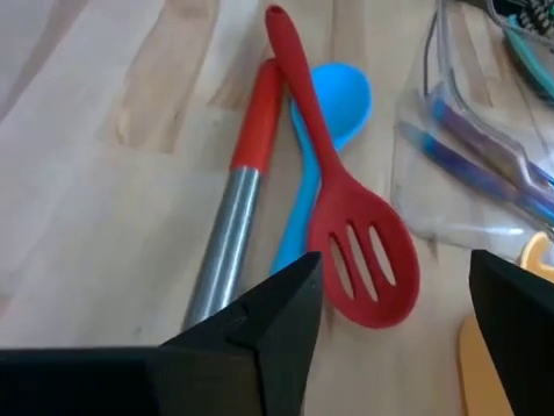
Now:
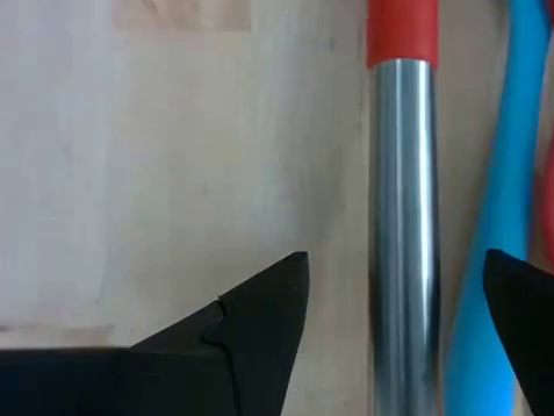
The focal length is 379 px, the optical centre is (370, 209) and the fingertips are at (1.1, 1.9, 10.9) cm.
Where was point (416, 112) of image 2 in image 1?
[251, 190]
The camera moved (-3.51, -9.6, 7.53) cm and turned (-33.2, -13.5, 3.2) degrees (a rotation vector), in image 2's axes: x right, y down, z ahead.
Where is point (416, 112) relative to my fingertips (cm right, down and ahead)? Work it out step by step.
Same point in image 1: (251, 190)
Lens distortion: small
Without the rotation = (251, 190) rotated by (33.2, 13.5, -3.2) degrees = (323, -54)
Parallax in y = -54 - 112 = -166 px
Pixels from centre = -54 - 209 = -263 px
Depth = (focal length * move down - pixels from centre * move ahead) / parallax = (379 * (-9.6) - (-263) * 7.53) / (-166) = (-3638.4 - (-1980.39)) / (-166) = -1658.01 / (-166) = 10.0 cm
Right of the camera = (x - centre x) * depth / focal length = (416 - 370) * 10.0 / 379 = 1.2 cm
Down from the camera = (y - centre y) * depth / focal length = (112 - 209) * 10.0 / 379 = -2.6 cm
From the fingertips = (right, down, depth) - fingertips = (1.2, -2.6, 10.0) - (1.1, 1.9, 10.9) = (0.1, -4.5, -0.9) cm
Would the fingertips close on that exact spot? no
